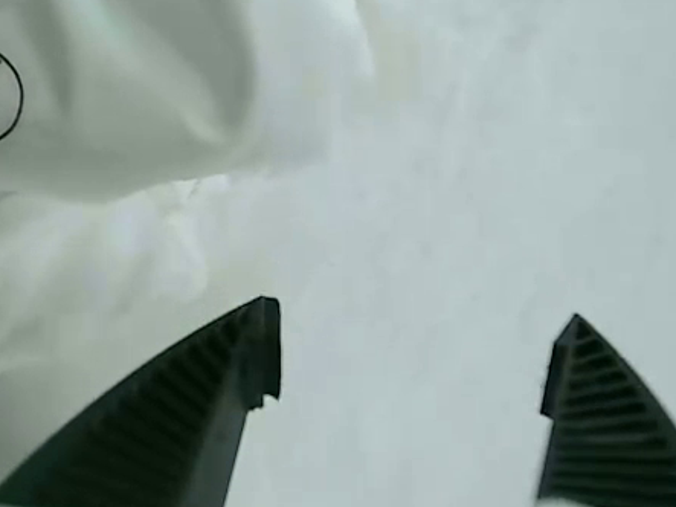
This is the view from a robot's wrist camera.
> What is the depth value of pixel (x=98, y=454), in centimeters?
9.2
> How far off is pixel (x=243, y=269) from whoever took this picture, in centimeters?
18.5
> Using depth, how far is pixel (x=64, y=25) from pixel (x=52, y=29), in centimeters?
0.3
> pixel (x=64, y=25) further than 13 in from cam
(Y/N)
N
